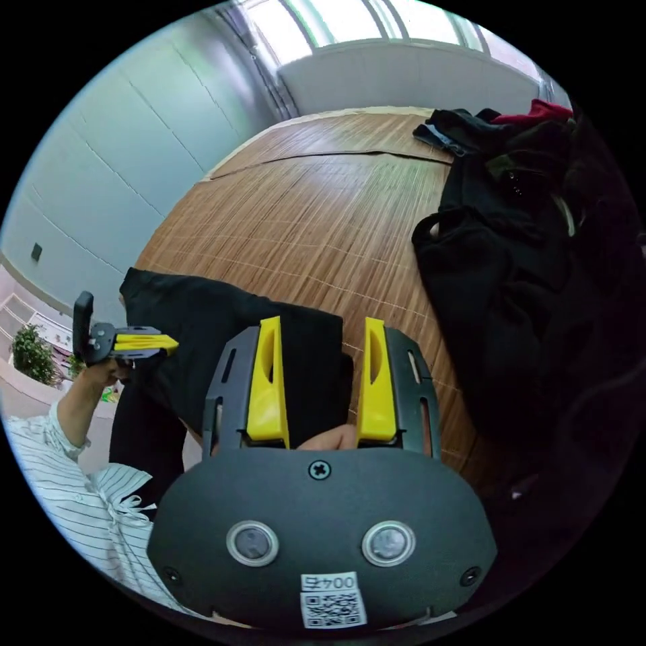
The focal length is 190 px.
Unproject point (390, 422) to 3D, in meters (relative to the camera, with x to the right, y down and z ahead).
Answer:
(0.025, 0.035, 0.062)

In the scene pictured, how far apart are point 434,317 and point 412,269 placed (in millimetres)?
77

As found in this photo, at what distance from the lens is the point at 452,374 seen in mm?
185

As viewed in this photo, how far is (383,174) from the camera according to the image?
33.0 cm

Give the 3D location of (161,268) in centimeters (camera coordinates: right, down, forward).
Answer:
(-60.1, -22.1, 51.3)

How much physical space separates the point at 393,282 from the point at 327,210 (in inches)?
8.42

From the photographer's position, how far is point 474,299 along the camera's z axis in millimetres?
171

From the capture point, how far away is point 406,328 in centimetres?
21.9

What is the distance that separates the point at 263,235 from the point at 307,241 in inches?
4.73

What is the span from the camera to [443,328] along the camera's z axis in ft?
0.656

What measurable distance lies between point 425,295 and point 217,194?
83.3 cm

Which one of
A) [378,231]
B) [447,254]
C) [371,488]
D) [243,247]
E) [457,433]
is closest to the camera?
[371,488]

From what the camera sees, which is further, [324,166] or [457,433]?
[324,166]

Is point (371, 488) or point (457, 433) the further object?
point (457, 433)

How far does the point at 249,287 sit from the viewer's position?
0.319 m

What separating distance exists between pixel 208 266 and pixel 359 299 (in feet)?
1.221

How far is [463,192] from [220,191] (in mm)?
825

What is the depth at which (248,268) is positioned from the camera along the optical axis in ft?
1.109

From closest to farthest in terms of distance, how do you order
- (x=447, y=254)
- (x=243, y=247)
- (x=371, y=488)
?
(x=371, y=488), (x=447, y=254), (x=243, y=247)

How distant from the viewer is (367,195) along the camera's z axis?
31.7 cm

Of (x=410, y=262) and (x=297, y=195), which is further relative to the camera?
(x=297, y=195)

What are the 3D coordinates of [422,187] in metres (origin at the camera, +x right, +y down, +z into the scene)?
(0.204, -0.290, 0.289)

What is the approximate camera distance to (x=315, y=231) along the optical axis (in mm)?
319
